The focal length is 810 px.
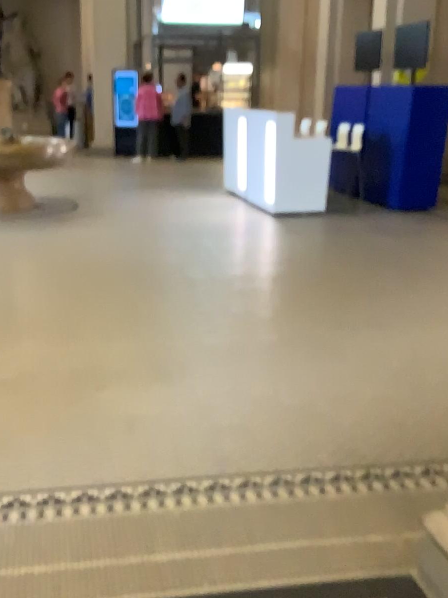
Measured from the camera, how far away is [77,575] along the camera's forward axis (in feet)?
7.89

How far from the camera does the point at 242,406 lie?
3.80 metres

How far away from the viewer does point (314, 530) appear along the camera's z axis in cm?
270

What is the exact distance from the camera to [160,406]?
3774 mm

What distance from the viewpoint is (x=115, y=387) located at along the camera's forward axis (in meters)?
4.00

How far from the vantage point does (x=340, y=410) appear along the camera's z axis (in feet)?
12.4

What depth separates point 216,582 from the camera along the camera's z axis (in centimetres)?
239

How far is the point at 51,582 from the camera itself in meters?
2.36

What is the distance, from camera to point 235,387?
13.2 ft
